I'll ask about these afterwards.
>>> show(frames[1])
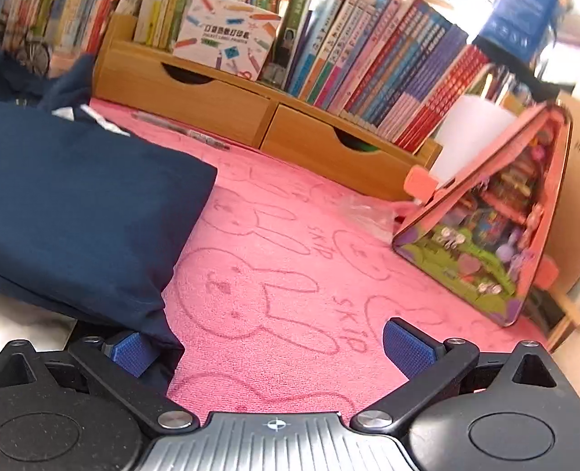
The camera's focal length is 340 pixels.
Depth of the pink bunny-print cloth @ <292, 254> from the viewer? 26.8 centimeters.
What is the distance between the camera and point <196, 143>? 38.4 centimeters.
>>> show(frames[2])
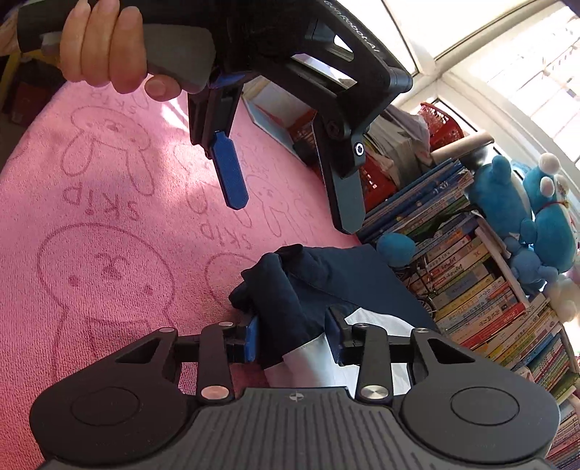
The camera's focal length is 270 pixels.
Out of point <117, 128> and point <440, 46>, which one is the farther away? Point <440, 46>.
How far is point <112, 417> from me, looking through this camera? 4.0 centimeters.
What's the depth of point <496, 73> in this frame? 57.5 centimeters.
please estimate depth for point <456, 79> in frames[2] 66.8 centimeters.
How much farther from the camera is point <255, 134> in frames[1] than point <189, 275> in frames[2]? 26.2 centimeters.
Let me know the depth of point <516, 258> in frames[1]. 30.9 centimeters.
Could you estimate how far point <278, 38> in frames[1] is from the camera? 42.5 centimeters.
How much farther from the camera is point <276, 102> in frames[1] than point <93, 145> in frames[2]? 26.2 centimeters.
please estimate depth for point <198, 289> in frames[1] 19.0 centimeters.
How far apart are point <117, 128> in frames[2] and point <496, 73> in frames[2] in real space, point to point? 104.1 centimeters.
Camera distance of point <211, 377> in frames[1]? 14.4 centimeters.
